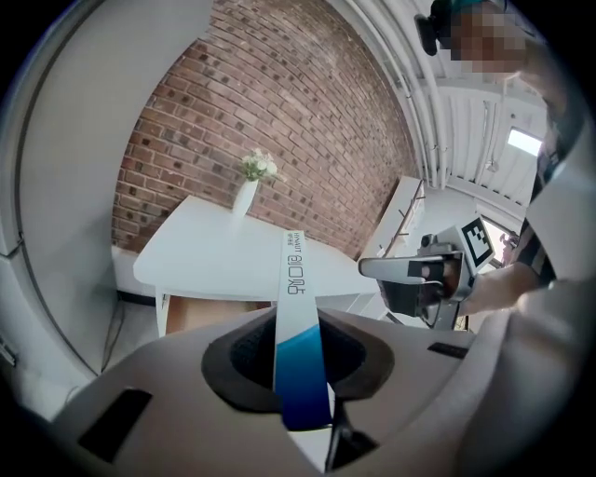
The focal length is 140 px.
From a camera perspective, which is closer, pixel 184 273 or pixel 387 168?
pixel 184 273

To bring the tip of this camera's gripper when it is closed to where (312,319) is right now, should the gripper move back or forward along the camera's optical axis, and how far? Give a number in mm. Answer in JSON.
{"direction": "back", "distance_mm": 32}

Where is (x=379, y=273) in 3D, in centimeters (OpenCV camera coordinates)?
(11.0, 4.6, 16.7)

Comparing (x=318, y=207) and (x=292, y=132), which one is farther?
(x=318, y=207)

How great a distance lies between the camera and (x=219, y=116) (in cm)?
47.0

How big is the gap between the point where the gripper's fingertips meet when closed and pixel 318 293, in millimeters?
262

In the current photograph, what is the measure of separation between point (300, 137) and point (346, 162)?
0.444 meters

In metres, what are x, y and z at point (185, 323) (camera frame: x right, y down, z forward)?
(-0.293, 0.227, 0.283)

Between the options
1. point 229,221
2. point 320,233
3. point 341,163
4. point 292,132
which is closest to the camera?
point 229,221

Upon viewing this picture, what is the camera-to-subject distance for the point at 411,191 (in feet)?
4.211

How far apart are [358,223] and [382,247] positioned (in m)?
0.349

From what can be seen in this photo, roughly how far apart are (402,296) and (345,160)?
3.430 feet

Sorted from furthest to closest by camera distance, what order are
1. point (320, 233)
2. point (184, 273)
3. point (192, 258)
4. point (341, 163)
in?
point (320, 233), point (341, 163), point (192, 258), point (184, 273)

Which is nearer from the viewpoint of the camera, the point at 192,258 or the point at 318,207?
the point at 192,258

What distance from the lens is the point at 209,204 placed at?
584mm

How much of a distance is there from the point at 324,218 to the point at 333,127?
26.22 inches

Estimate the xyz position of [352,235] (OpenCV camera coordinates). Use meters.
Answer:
(0.602, -0.036, 1.437)

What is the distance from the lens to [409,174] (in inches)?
64.80

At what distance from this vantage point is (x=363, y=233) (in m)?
1.550

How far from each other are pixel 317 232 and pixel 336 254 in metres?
0.238

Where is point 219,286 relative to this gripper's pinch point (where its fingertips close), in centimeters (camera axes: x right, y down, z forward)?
(-12.7, 2.2, 8.8)

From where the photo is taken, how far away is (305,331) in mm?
71

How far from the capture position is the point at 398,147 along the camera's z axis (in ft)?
4.053

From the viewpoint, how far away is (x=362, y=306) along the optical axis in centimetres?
86.8

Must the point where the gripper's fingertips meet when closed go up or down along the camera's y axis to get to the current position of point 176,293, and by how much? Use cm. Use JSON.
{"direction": "down", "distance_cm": 4.8}

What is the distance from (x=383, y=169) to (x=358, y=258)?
108.4 cm

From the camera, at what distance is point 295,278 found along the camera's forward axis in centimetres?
10.2
